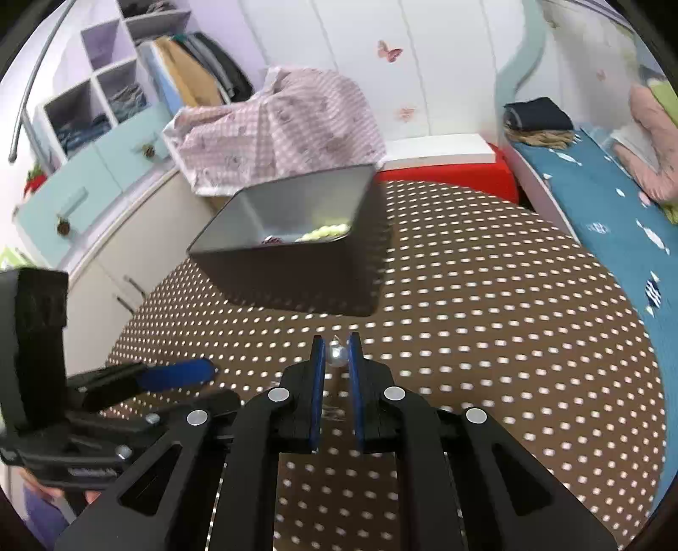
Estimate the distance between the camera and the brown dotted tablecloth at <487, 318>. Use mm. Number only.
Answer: 145
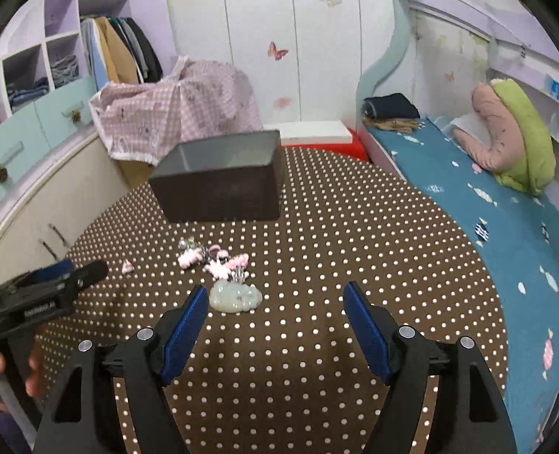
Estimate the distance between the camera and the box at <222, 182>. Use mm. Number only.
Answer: 215
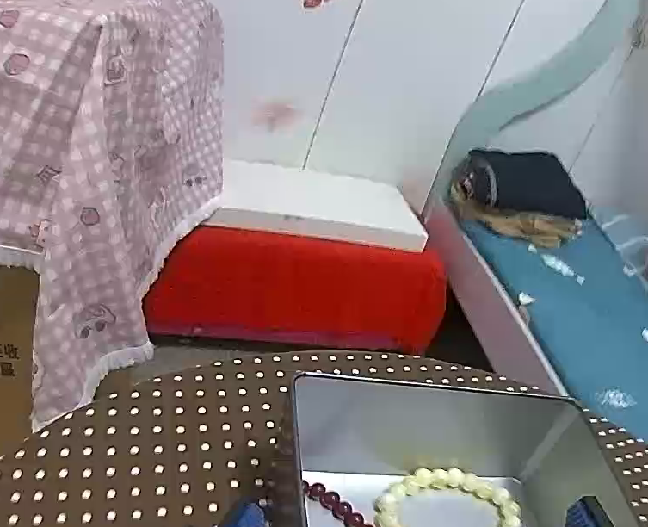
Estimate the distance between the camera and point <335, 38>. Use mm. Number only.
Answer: 1297
